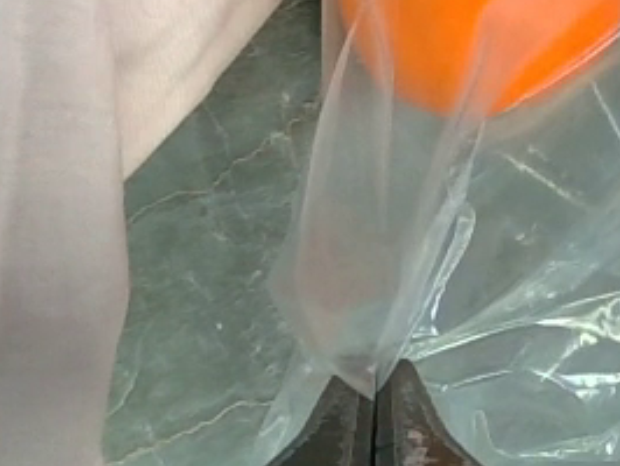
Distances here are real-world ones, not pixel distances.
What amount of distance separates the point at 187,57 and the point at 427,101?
51 millimetres

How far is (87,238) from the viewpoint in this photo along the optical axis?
140 millimetres

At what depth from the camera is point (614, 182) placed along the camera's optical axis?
9.06 inches

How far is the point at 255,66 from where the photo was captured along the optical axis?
21.2 centimetres

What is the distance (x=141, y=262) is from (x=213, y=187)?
0.078 feet

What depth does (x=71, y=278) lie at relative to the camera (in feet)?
0.452

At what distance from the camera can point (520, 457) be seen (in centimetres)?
22.1

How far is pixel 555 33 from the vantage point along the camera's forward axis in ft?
0.595

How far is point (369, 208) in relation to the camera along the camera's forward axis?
200 mm

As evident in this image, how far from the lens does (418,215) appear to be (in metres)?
0.201

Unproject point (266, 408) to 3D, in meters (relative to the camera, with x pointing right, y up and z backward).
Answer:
(-0.010, -0.042, -0.219)

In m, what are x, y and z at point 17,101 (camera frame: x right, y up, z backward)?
(-0.040, 0.018, -0.129)

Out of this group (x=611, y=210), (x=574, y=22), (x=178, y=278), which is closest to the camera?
(x=574, y=22)

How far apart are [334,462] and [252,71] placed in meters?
0.130

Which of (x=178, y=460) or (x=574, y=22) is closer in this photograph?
(x=574, y=22)

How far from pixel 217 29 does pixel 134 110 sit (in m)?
0.027

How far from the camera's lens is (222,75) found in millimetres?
207

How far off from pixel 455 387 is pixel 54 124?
11.7cm

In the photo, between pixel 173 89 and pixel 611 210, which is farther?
pixel 611 210

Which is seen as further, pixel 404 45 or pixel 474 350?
pixel 474 350

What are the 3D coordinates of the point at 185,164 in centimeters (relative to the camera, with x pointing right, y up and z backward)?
(-2.7, 1.5, -20.2)

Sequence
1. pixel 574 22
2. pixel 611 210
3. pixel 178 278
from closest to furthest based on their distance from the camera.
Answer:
1. pixel 574 22
2. pixel 178 278
3. pixel 611 210

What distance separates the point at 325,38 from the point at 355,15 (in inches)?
0.77
